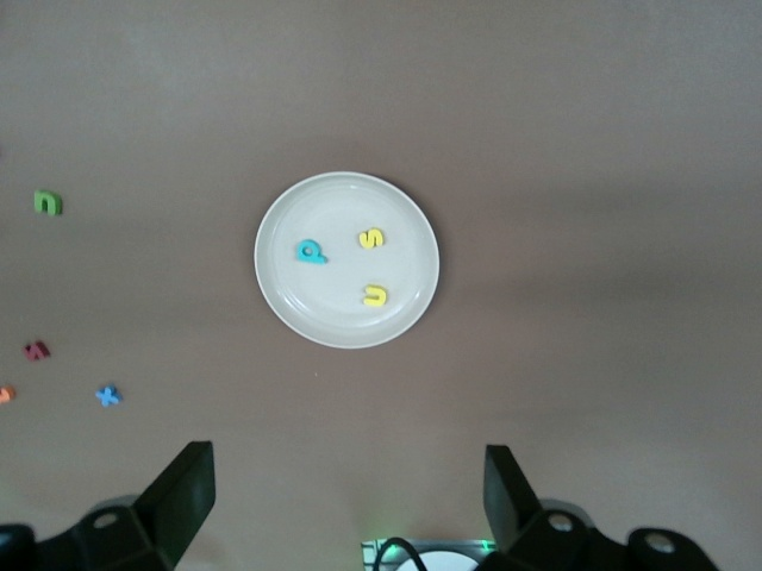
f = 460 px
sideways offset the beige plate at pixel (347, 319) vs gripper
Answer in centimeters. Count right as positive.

-2.9

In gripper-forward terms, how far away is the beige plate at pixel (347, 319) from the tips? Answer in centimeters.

37.5

